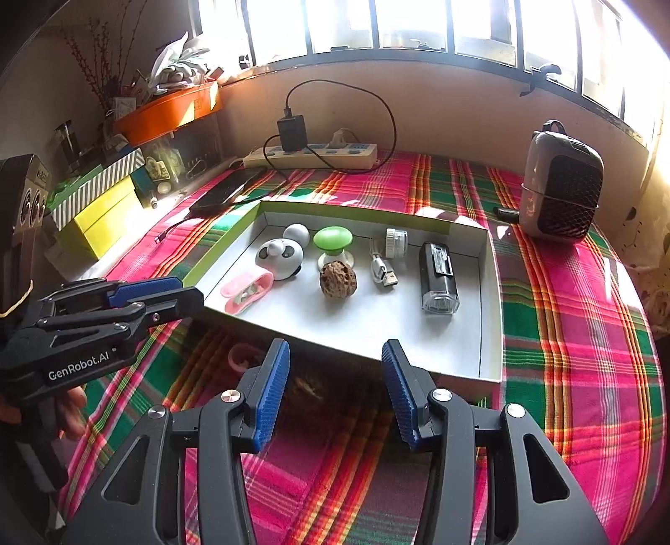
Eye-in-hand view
### What's the camera depth reading for point column 297, row 148?
0.433 metres.

### Depth reading at point column 275, row 395?
0.087 metres.

### I want to know how far point column 157, row 147 is from the camera.
0.408 metres.

